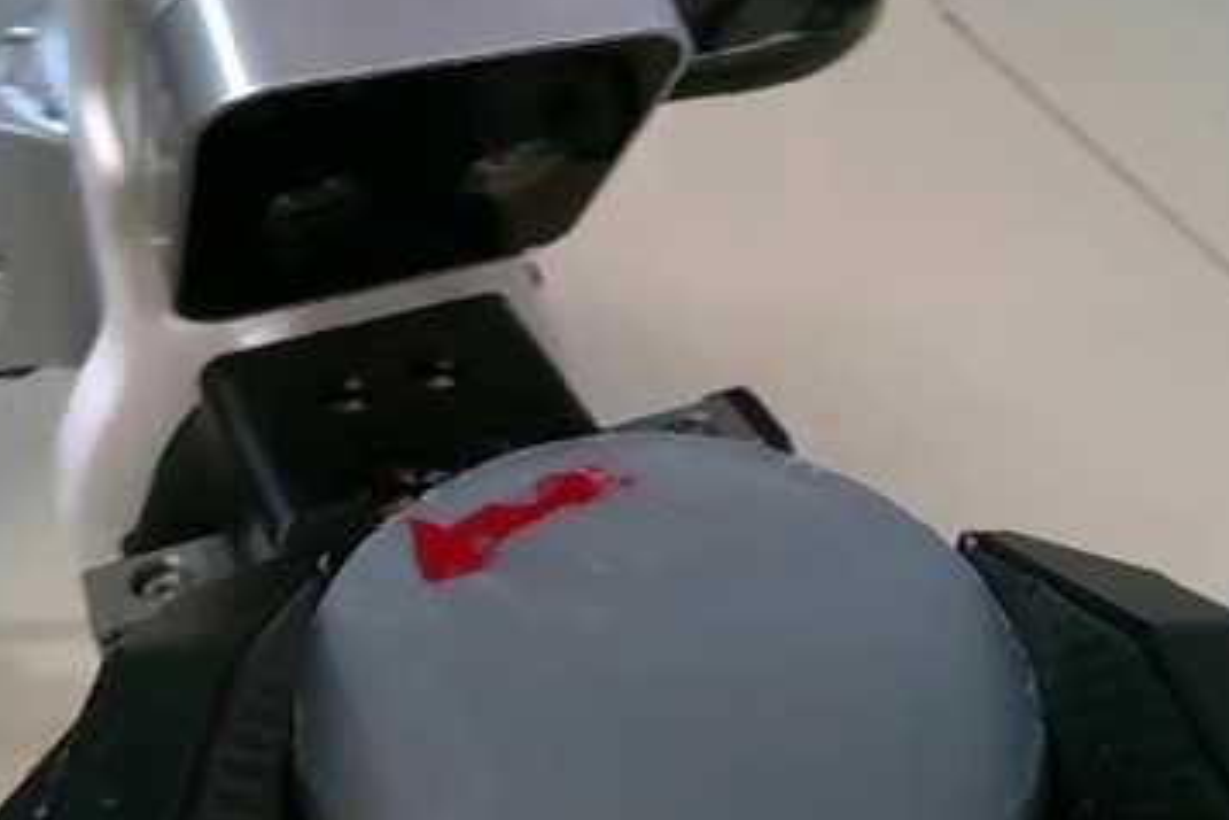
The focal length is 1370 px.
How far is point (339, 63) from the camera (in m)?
0.100
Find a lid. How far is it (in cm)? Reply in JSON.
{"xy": [669, 766], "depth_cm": 8.1}
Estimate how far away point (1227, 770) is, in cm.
6.6
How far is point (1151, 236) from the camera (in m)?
0.488
